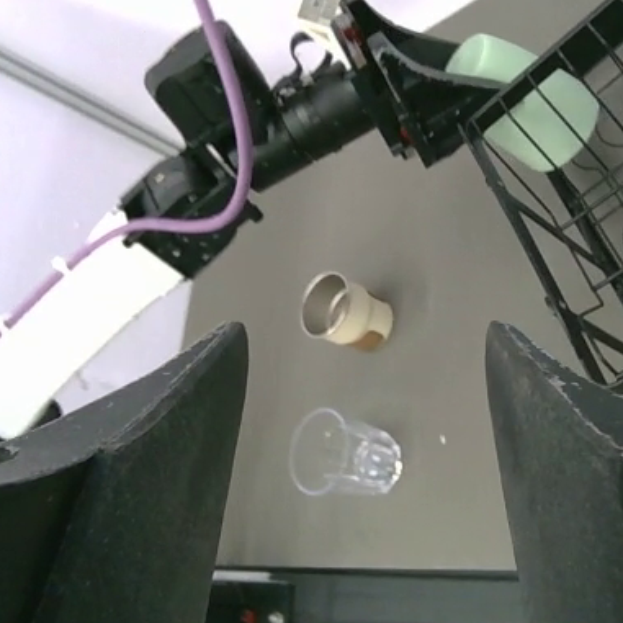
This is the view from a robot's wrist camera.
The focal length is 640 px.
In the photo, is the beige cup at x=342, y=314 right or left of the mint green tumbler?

left

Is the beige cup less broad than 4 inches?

yes

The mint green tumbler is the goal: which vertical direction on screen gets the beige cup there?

up

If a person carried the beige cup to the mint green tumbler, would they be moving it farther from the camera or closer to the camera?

closer

